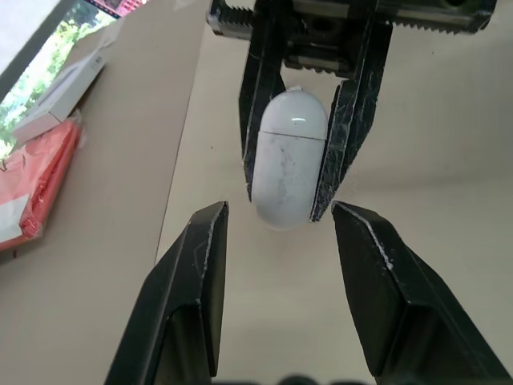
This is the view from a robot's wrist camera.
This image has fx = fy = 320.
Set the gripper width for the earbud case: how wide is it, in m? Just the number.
0.021

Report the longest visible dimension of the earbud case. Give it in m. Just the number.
0.046

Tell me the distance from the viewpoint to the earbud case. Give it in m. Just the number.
0.099

